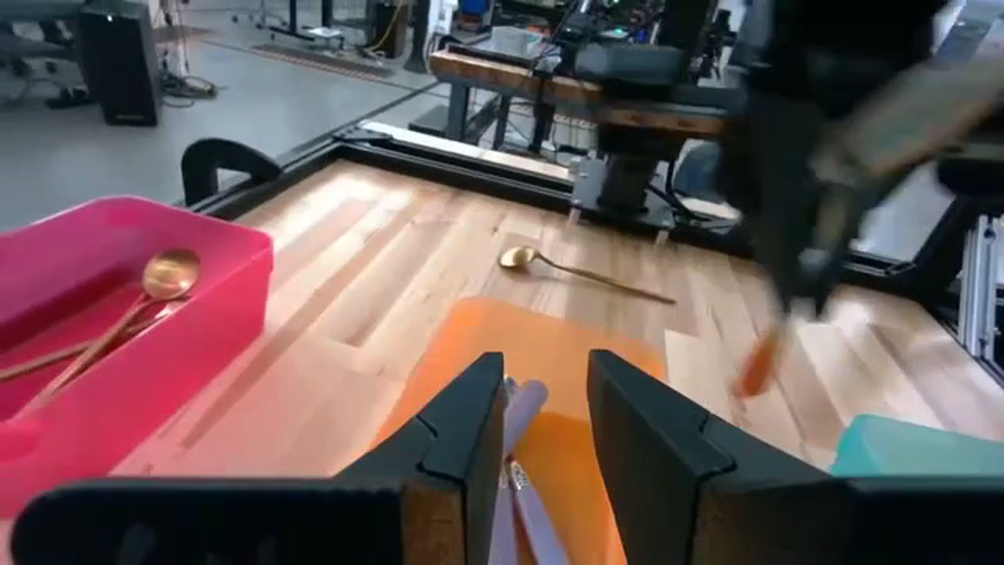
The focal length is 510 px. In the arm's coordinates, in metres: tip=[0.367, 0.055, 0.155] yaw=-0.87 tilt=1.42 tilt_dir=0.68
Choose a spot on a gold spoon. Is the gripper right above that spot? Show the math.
Gold spoon: at (518, 256)
Where the gripper would land: below the picture
Gap right in the picture: about 0.025 m
Gap up in the picture: about 0.371 m
Picture right, in the arm's axes = (cos(yaw), sin(yaw)) = (cos(-0.87), sin(-0.87)) = (0.645, -0.764)
Picture up, in the arm's axes = (-sin(yaw), cos(yaw)) = (0.764, 0.645)
Move = gap right * picture right + gap up * picture up = 0.025 * (0.645, -0.764) + 0.371 * (0.764, 0.645) = (0.300, 0.220) m
Goal = tip + move = (0.367, 0.055) + (0.300, 0.220) = (0.667, 0.275) m
Distance to move = sqrt(0.300^2 + 0.220^2) = 0.372 m
Lined up (within 0.02 m)? 0.372 >= 0.02, so no
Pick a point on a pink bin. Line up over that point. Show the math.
Pink bin: at (74, 258)
Where the gripper would land: below the picture
Gap right in the picture: about -0.274 m
Gap up in the picture: about 0.205 m
Picture right, in the arm's axes = (cos(yaw), sin(yaw)) = (cos(-0.87), sin(-0.87)) = (0.645, -0.764)
Picture up, in the arm's axes = (-sin(yaw), cos(yaw)) = (0.764, 0.645)
Move = gap right * picture right + gap up * picture up = -0.274 * (0.645, -0.764) + 0.205 * (0.764, 0.645) = (-0.020, 0.342) m
Goal = tip + move = (0.367, 0.055) + (-0.020, 0.342) = (0.347, 0.397) m
Distance to move = sqrt((-0.020)^2 + 0.342^2) = 0.343 m
Already lined up (within 0.02 m)? 0.343 >= 0.02, so no
